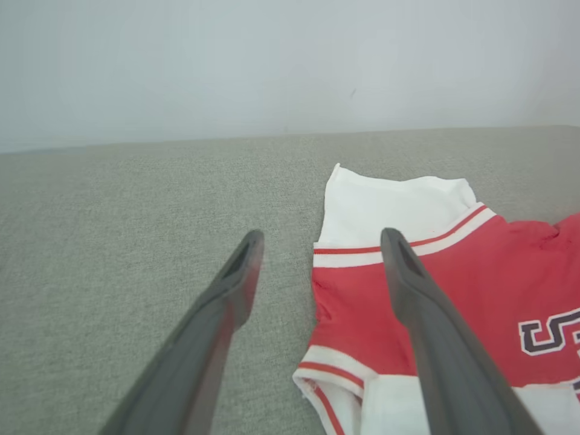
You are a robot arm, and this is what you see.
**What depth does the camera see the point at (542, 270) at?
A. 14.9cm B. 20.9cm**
B

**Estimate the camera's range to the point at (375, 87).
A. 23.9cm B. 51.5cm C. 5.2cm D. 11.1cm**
B

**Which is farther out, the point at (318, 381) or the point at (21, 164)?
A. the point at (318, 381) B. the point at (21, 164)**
B

